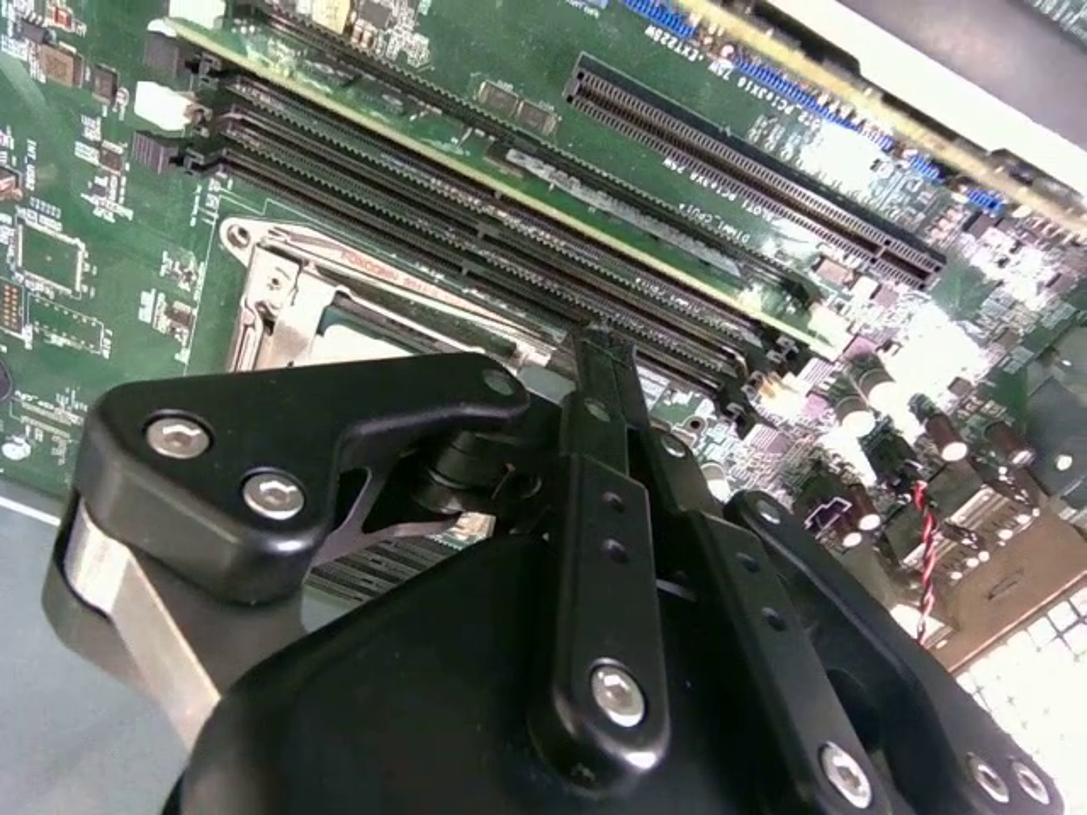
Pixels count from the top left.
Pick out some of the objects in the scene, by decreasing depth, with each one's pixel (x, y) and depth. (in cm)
1. cylindrical capacitor: [843, 528], 18.5 cm
2. cylindrical capacitor: [715, 477], 18.3 cm
3. cylindrical capacitor: [863, 515], 17.9 cm
4. cylindrical capacitor: [938, 427], 17.2 cm
5. cylindrical capacitor: [1004, 440], 17.0 cm
6. cylindrical capacitor: [853, 415], 16.8 cm
7. cylindrical capacitor: [873, 382], 16.5 cm
8. black memory slot: [408, 235], 15.5 cm
9. black expansion slot: [274, 109], 14.6 cm
10. green motherboard: [549, 167], 13.9 cm
11. black expansion slot: [335, 50], 13.4 cm
12. black expansion slot: [705, 148], 13.4 cm

